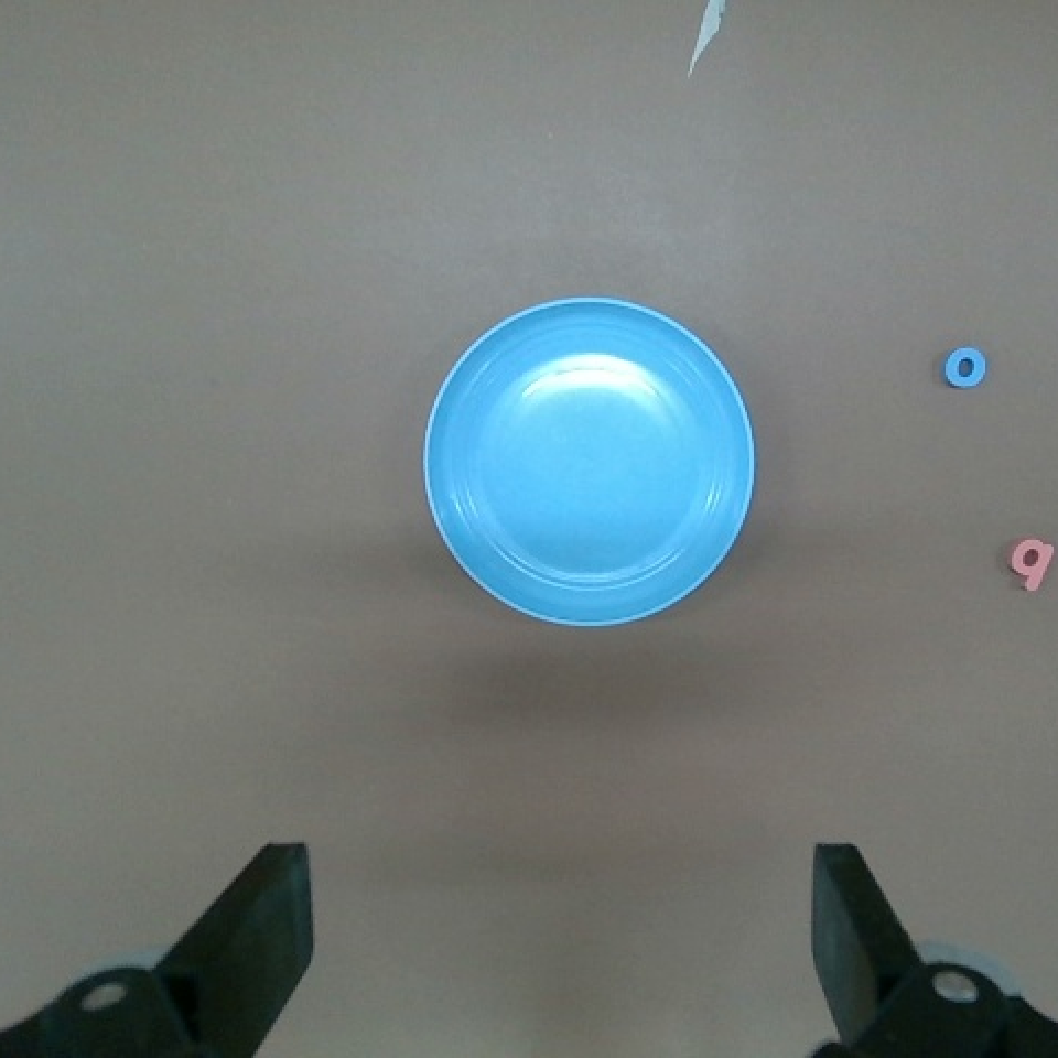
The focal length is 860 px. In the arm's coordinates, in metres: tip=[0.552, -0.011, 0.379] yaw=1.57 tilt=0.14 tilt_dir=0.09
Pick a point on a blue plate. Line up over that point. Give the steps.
Blue plate: at (591, 463)
Where the gripper would land: (592, 502)
Error right in the picture ~ 0.000 m
Error up in the picture ~ 0.024 m
Picture right, in the arm's axes = (cos(yaw), sin(yaw)) = (cos(1.57), sin(1.57)) = (0.001, 1.000)
Picture up, in the arm's axes = (-sin(yaw), cos(yaw)) = (-1.000, 0.001)
Move = error right * picture right + error up * picture up = 0.000 * (0.001, 1.000) + 0.024 * (-1.000, 0.001) = (-0.024, 0.000) m
New position = tip + move = (0.552, -0.011) + (-0.024, 0.000) = (0.528, -0.011) m
Distance to move = sqrt((-0.024)**2 + 0.000**2) = 0.024 m
Lined up to begin with (within 0.02 m)? 0.024 >= 0.02, so no
